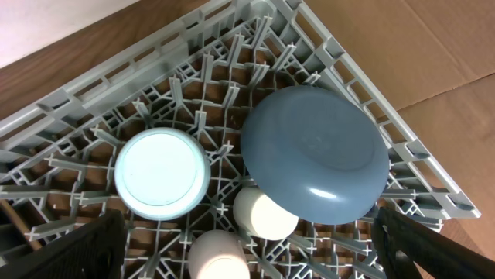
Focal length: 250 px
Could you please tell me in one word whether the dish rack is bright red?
Grey.
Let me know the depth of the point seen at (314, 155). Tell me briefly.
279 mm, roughly.
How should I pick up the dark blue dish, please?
Grip it gently by its rim and lift it straight up so it doesn't knock against the rack or the things beside it.
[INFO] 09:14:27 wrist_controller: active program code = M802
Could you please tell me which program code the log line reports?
The log line reports the program code M802.
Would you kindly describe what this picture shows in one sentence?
A view from above shows a grey plastic rack with prongs on a wooden surface, holding a dark rounded dish, a round white item with a blue rim and a couple of cream-coloured items, with dark gripper parts at the lower edges.
